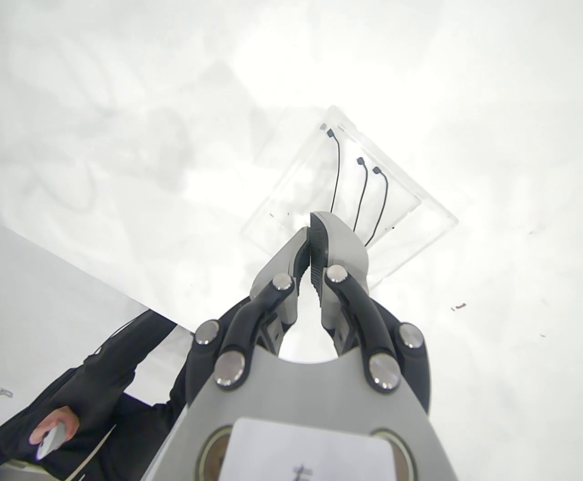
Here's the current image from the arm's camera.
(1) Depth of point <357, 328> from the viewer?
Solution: 0.07 meters
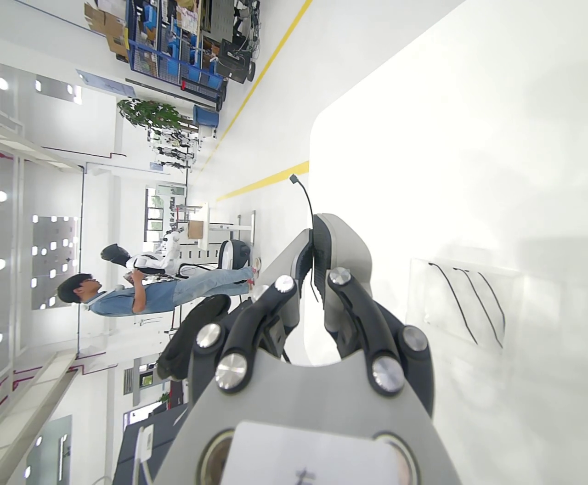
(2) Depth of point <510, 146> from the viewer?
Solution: 0.20 meters
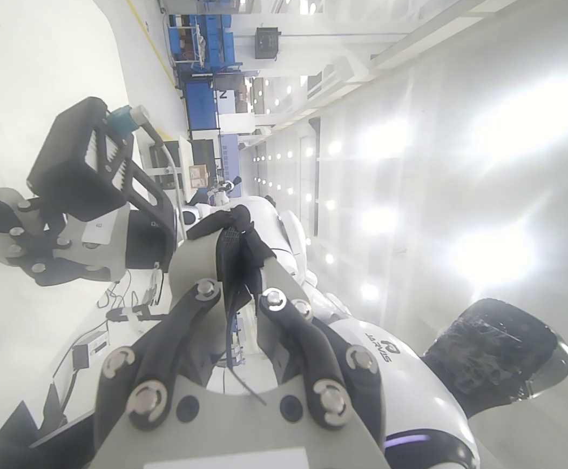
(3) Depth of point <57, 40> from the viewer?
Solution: 0.36 meters
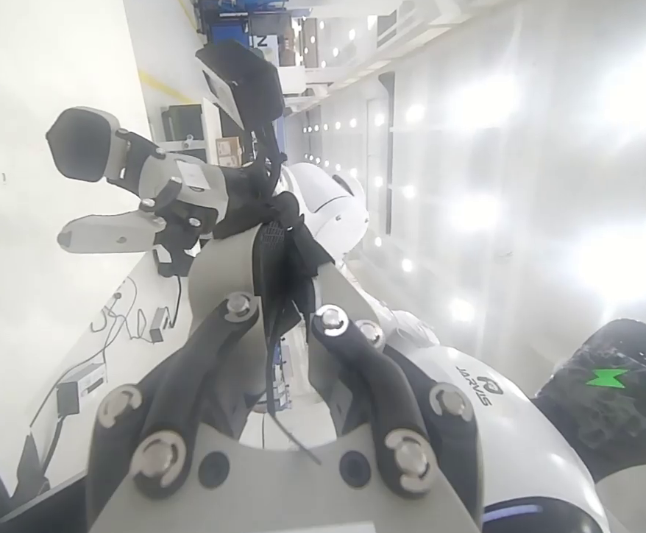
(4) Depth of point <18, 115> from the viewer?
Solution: 0.31 meters
